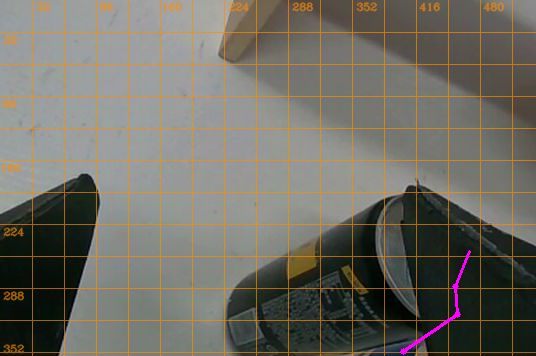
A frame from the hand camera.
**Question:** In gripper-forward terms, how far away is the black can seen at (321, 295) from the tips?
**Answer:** 0.012 meters

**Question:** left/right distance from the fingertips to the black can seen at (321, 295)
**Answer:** right: 0.028 meters

